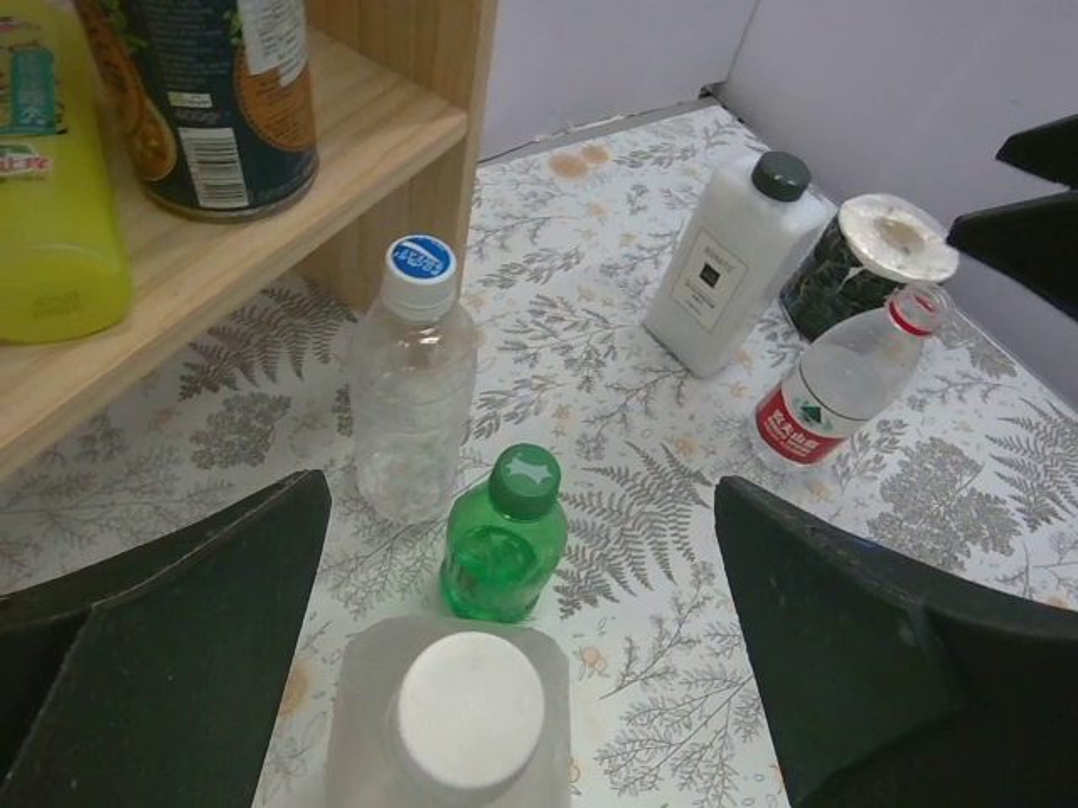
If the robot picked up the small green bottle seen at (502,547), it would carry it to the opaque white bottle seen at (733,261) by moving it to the right in the frame.
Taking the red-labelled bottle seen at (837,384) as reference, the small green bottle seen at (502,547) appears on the left side in the photo.
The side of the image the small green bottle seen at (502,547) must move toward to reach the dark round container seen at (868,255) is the right.
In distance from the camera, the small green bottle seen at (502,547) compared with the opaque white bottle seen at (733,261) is closer.
